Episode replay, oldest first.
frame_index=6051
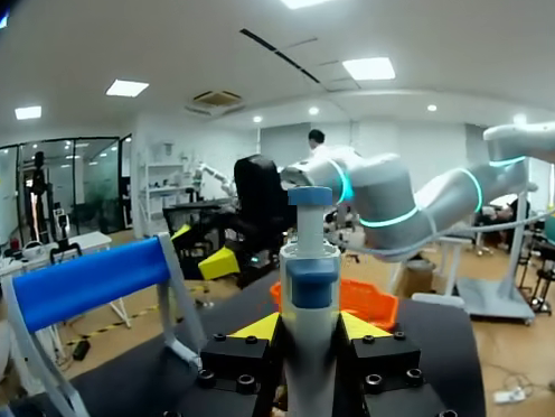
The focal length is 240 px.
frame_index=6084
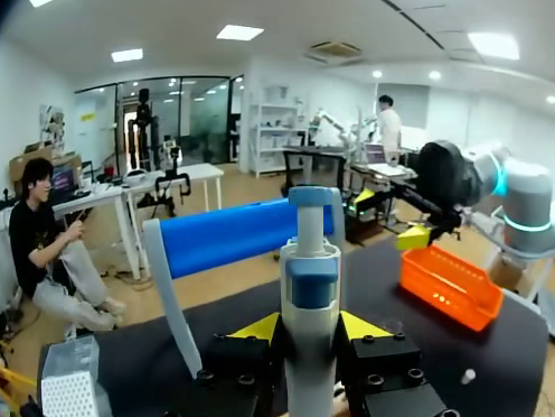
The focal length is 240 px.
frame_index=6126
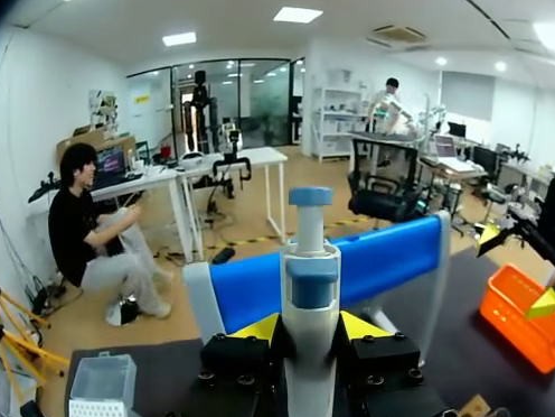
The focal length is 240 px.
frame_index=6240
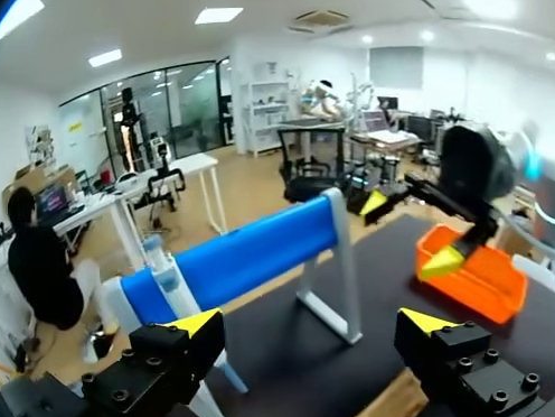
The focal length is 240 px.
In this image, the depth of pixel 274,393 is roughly 0.30 m.
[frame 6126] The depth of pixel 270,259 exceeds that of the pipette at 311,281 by 0.11 m.
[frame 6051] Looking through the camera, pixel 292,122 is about 5.78 m away.
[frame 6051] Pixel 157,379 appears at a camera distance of 0.33 m.
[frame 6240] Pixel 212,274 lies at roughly 0.23 m from the camera.
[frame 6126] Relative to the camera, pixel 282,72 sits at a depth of 5.15 m.
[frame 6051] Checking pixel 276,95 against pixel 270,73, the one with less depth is pixel 270,73.
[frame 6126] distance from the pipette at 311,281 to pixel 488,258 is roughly 0.81 m
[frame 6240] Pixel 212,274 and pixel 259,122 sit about 4.57 m from each other.
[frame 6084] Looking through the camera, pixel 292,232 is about 0.34 m away.
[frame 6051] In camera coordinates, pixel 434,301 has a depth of 1.38 m.
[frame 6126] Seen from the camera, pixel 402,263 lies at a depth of 0.23 m.
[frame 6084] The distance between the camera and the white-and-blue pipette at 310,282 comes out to 0.08 m.
